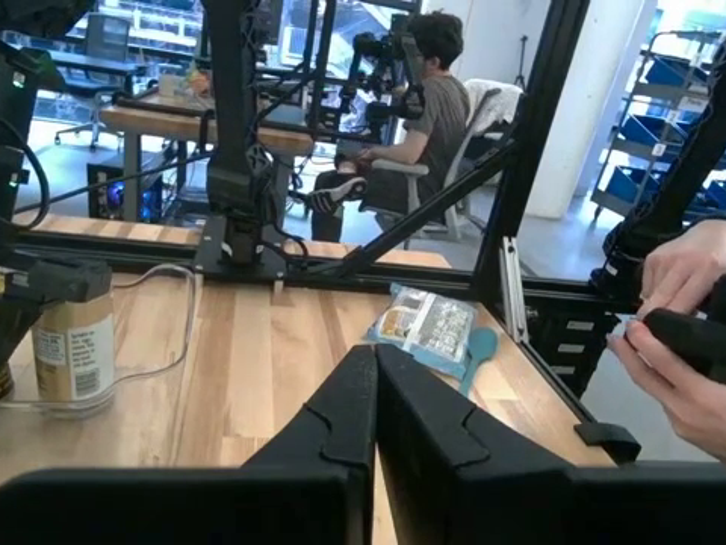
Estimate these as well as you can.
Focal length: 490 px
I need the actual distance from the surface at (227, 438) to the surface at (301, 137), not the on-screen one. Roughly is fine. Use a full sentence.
The straight-line distance between the surface at (227, 438) and the surface at (301, 137) is 164cm.
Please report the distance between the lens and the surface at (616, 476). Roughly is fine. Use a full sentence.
The photo places the surface at (616, 476) at a depth of 4cm.
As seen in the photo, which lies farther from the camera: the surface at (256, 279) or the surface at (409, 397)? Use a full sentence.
When the surface at (256, 279) and the surface at (409, 397) are compared by camera distance, the farther is the surface at (256, 279).
